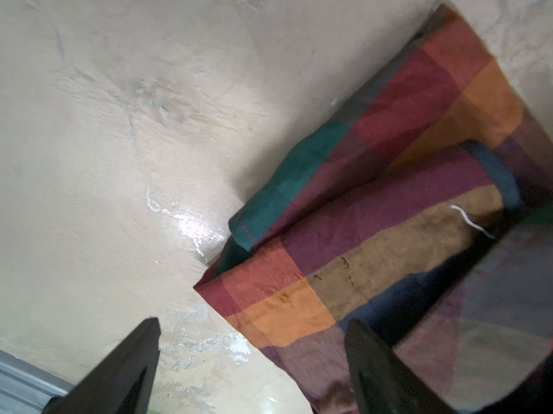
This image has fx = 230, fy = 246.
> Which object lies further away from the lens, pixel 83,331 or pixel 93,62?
Pixel 83,331
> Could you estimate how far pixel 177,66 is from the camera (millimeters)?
Roughly 140 millimetres
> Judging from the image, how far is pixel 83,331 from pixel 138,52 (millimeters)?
Roughly 236 millimetres
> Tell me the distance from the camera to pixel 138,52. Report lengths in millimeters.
Roughly 136 millimetres
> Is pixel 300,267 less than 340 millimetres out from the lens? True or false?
True
